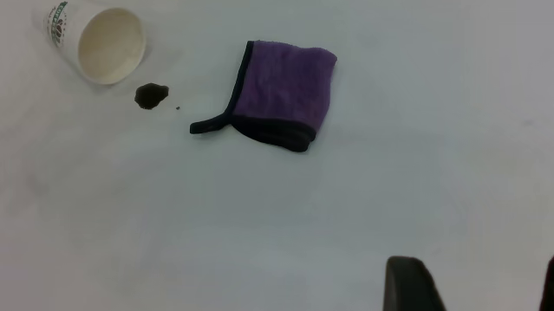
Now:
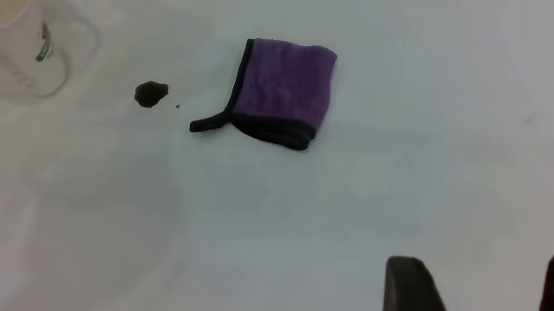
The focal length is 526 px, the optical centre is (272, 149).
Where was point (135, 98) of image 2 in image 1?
[136, 100]
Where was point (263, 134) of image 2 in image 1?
[263, 136]
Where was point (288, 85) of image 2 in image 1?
[288, 87]
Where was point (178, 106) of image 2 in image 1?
[178, 107]
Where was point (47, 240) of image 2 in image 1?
[47, 241]
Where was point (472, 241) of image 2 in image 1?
[471, 243]
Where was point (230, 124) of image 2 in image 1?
[230, 126]
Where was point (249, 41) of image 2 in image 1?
[249, 43]
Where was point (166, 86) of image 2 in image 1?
[166, 88]
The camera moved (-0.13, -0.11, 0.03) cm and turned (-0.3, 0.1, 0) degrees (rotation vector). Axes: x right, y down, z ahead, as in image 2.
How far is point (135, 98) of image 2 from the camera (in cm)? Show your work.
Match in image 1: (136, 100)
Lens distortion: small
Corrected for the turn = (136, 100) rotated by (0.3, -0.1, 0) degrees = (135, 97)
Disparity in y = 97 - 98 = -1 px, too small to triangulate
Depth ≈ 61.1 cm
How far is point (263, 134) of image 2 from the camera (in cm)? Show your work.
Match in image 1: (263, 136)
Lens distortion: small
Corrected for the turn = (263, 136) rotated by (0.3, -0.1, 0) degrees = (262, 133)
Disparity in x = 262 - 263 = -1 px, too small to triangulate
Depth ≈ 57.0 cm
